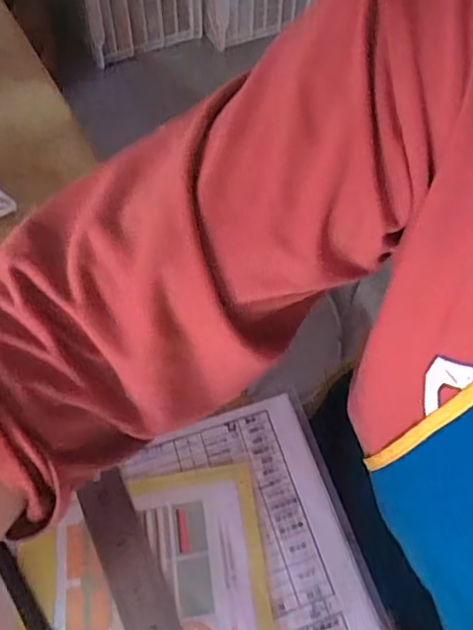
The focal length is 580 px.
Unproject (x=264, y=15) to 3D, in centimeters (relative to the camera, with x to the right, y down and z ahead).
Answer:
(8.2, -89.6, 165.1)

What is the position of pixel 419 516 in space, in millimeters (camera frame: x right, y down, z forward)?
(101, 110, 329)

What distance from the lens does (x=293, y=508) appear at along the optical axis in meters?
0.37

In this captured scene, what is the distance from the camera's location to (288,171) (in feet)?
0.72

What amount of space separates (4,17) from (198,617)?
1.966ft

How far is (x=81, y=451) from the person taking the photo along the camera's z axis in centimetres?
27.9

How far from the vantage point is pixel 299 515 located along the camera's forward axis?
0.37 m

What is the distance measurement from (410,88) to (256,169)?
63mm

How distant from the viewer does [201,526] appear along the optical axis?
0.37 metres

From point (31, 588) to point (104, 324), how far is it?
0.629 ft

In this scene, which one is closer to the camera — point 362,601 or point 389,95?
point 389,95

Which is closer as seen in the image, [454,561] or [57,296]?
[57,296]

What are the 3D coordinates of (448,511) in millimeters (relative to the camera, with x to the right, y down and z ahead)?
(111, 102, 312)

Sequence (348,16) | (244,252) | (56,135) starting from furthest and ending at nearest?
(56,135) > (244,252) > (348,16)

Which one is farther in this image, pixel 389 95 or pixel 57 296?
pixel 57 296

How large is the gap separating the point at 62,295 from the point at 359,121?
0.14 metres

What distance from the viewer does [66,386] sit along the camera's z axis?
24.6 cm

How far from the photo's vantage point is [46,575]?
348mm

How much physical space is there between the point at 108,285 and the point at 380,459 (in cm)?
16.8

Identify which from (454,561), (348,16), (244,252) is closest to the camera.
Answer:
(348,16)

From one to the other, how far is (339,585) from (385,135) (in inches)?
10.57

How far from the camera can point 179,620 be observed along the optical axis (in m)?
0.34

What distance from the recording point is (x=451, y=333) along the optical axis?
24.0 centimetres
